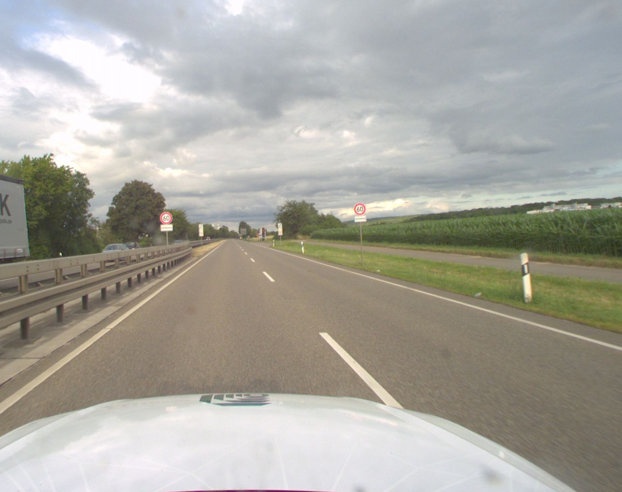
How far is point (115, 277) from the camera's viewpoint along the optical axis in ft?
30.4

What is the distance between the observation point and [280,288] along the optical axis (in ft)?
40.3

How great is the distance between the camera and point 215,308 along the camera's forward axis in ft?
28.7

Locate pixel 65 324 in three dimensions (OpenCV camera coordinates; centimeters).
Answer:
(-438, 140, 688)

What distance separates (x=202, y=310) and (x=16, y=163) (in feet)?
111

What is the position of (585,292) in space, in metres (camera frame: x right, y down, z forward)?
(6.96, 1.17, 12.80)

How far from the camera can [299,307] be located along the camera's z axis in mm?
9094

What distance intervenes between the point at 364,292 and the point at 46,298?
7.68 metres

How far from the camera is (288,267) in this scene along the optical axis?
2103 cm

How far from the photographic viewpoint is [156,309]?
28.0ft

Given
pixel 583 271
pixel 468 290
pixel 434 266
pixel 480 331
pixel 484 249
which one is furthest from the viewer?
pixel 484 249

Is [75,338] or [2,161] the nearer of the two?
[75,338]

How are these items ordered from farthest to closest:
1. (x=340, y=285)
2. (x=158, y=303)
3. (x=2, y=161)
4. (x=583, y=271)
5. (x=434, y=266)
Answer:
1. (x=2, y=161)
2. (x=434, y=266)
3. (x=583, y=271)
4. (x=340, y=285)
5. (x=158, y=303)

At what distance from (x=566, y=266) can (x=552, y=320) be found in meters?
11.9

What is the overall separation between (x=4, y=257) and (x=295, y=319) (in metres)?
11.4

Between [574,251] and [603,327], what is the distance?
1473cm

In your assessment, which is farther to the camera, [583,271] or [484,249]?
[484,249]

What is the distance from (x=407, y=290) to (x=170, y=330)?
23.2 ft

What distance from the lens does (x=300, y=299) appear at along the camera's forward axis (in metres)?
10.2

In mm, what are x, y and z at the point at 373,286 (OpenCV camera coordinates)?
(1655, 1149, 12892)

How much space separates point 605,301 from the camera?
10912 mm

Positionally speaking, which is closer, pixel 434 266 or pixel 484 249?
pixel 434 266

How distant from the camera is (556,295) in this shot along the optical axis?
11494 mm
